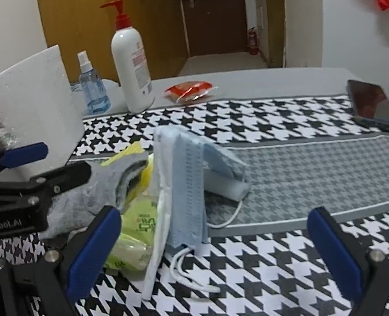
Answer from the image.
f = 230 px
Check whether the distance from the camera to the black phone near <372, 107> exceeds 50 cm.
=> Nope
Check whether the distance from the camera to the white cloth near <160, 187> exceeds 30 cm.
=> Nope
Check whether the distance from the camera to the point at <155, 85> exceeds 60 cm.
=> Nope
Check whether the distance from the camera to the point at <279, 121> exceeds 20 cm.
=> Yep
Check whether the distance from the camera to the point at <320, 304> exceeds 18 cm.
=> Nope
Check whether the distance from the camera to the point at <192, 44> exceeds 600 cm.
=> Nope
